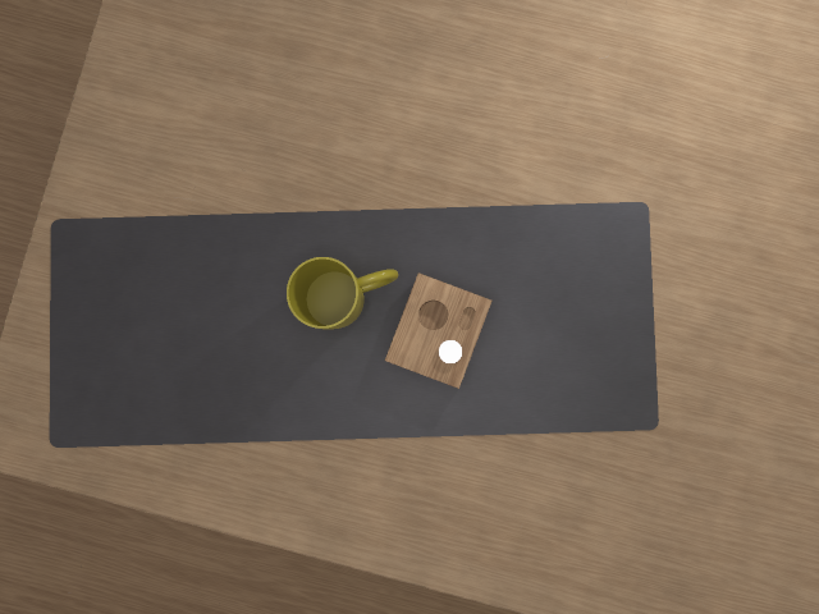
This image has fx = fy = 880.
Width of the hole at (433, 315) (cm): 3.1
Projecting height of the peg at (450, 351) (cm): 0.8
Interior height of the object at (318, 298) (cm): 7.8
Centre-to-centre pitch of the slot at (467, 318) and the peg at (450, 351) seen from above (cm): 3.9
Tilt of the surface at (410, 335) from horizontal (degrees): 0
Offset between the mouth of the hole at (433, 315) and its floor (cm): 1.4
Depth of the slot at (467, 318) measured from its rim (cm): 0.7
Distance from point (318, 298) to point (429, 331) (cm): 12.9
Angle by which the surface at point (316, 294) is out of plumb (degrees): 90
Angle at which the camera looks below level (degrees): 84
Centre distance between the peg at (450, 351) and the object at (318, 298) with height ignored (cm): 13.8
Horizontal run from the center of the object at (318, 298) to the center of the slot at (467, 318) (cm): 14.4
